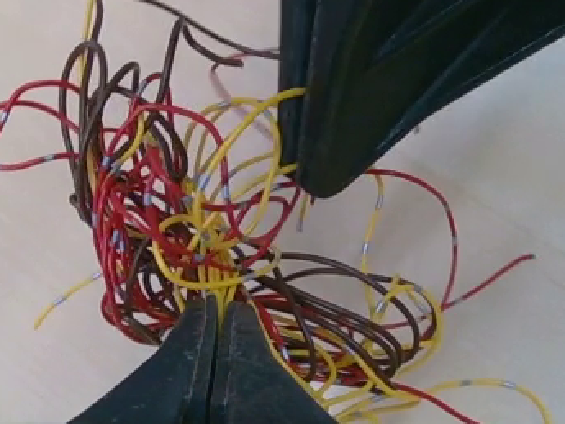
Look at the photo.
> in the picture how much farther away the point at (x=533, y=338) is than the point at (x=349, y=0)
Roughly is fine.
14 cm
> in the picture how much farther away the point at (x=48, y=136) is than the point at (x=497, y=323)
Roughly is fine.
5 cm
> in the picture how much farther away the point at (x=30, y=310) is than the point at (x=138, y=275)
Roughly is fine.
14 cm
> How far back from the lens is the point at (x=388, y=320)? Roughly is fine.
27 cm
